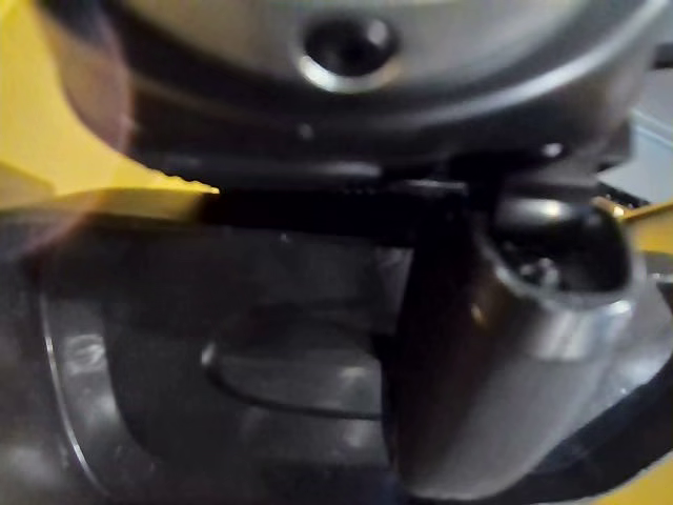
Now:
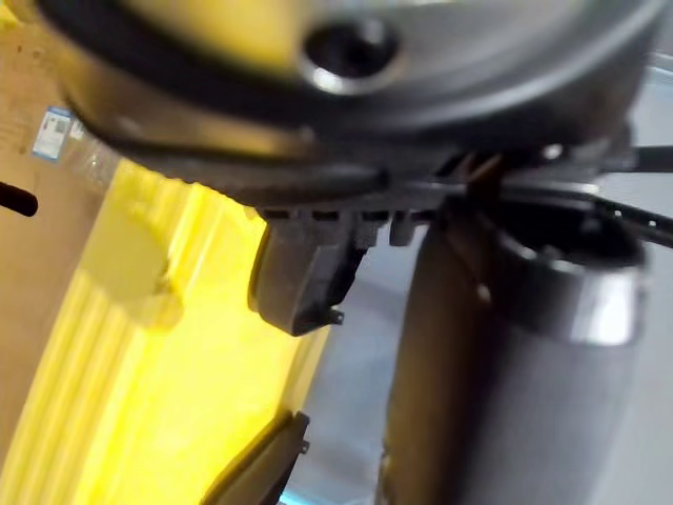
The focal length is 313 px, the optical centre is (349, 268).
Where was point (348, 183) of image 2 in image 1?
on the gripper
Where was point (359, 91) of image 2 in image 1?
moved
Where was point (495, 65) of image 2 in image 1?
moved
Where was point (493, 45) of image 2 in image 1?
moved
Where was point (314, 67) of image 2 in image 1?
moved
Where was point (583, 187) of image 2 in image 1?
moved
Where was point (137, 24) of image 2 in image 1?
on the gripper
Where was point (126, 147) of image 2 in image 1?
on the gripper
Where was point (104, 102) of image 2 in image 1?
on the gripper
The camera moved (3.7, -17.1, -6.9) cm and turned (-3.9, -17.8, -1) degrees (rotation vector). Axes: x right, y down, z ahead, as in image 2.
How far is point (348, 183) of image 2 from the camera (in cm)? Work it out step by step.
Match in image 1: it moves with the camera, so can't triangulate
Estimated depth ≈ 5.7 cm
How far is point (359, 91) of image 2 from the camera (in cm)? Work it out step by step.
Match in image 1: it moved, so can't triangulate
Estimated depth ≈ 4.3 cm
